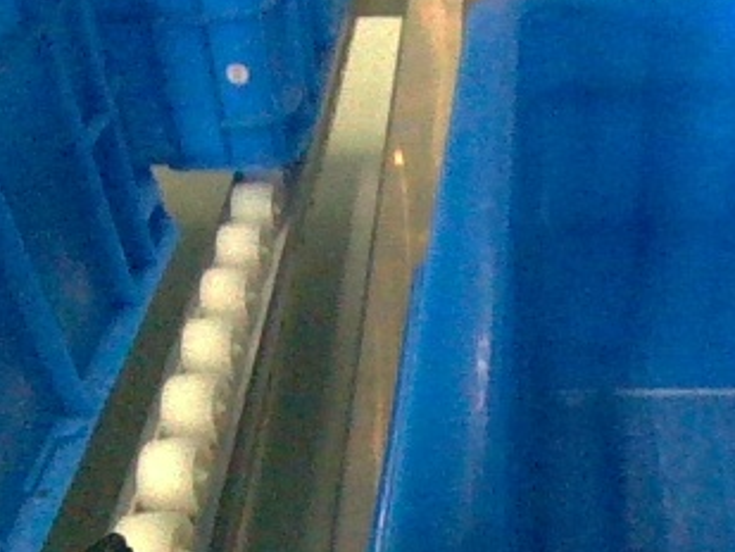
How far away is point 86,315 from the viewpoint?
395 mm

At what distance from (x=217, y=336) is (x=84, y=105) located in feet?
0.36

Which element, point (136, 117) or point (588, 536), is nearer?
point (588, 536)

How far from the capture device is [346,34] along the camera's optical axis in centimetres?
66.4

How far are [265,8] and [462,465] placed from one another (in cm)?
37.0

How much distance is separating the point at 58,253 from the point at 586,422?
0.20 m

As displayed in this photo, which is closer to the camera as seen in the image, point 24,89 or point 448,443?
point 448,443

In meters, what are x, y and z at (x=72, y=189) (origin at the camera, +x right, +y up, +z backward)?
(-0.110, 0.032, -0.384)

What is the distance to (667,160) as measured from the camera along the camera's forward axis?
29.8cm

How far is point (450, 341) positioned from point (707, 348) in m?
0.22

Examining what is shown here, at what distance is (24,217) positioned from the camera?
345mm

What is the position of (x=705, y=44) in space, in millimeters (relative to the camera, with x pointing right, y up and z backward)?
(97, 67, -274)

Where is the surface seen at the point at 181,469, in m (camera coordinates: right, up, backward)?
(-0.070, -0.074, -0.371)

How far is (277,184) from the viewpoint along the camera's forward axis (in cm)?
53.2

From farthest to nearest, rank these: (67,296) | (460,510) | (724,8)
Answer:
(67,296), (724,8), (460,510)

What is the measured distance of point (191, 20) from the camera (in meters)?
0.47

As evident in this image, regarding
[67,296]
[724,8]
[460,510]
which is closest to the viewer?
[460,510]

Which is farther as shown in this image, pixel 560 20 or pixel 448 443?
pixel 560 20

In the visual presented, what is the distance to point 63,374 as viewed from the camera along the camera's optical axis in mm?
364

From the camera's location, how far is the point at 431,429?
5.72 inches

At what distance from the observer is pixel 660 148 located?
0.968 ft

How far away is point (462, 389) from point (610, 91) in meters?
0.16

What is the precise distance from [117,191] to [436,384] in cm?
29.6
